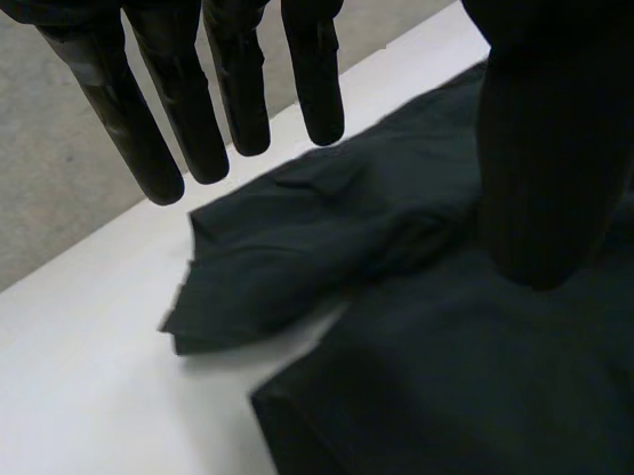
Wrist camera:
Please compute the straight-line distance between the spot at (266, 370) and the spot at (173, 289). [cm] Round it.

17 centimeters

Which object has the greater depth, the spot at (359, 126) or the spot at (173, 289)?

The spot at (359, 126)

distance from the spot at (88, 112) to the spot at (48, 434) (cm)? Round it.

44 centimeters

